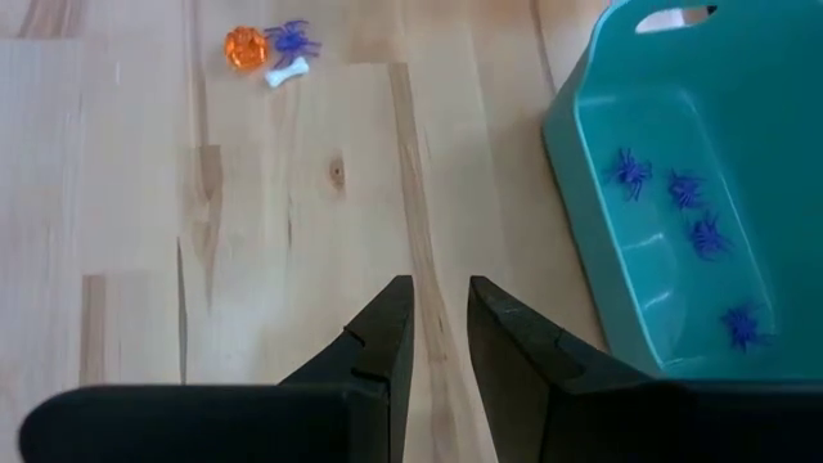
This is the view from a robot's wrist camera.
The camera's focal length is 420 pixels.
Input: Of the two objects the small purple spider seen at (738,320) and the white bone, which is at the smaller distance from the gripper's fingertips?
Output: the white bone
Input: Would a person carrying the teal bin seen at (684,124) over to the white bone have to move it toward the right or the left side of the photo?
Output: left
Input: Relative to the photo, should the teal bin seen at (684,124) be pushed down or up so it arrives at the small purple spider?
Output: down
